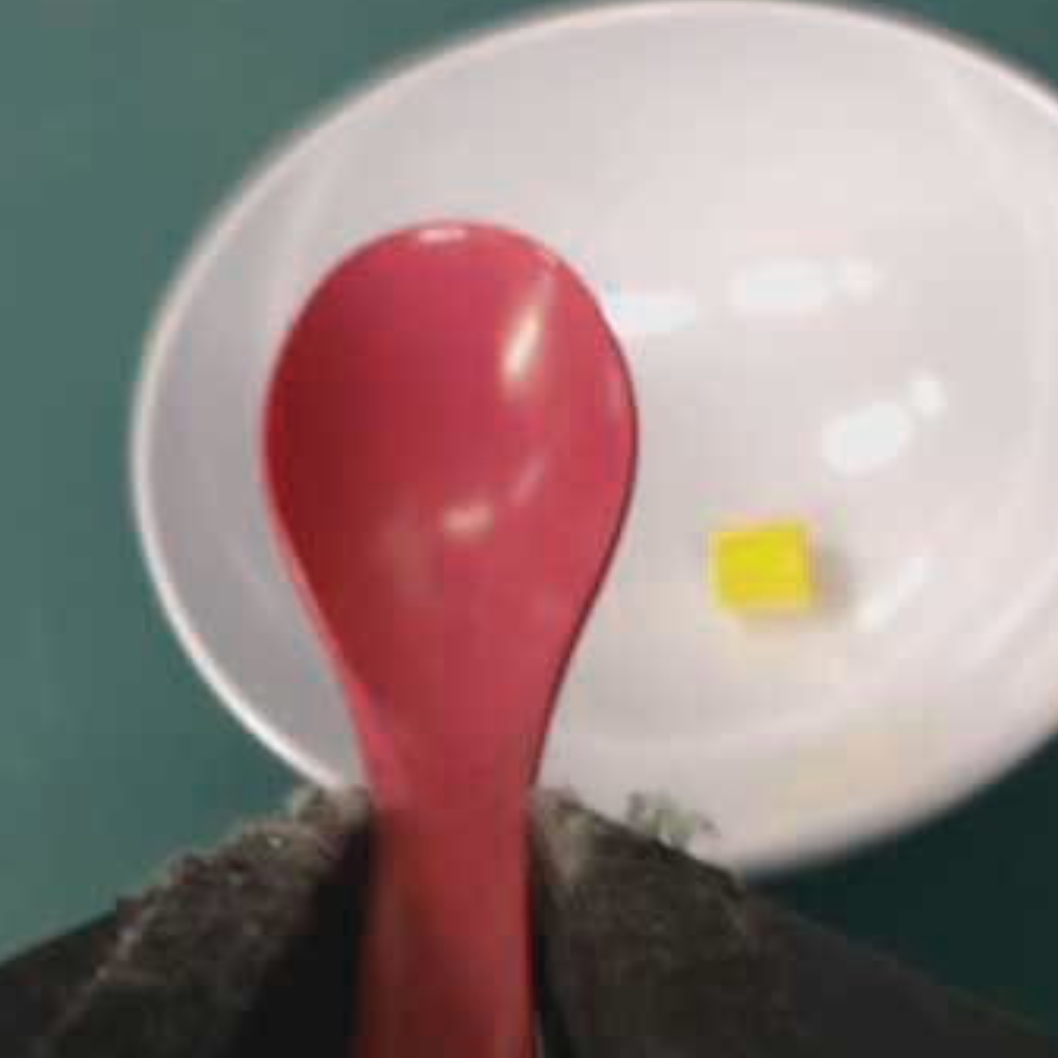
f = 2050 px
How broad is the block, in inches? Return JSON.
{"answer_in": 0.7}
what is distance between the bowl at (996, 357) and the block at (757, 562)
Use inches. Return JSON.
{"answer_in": 2.0}
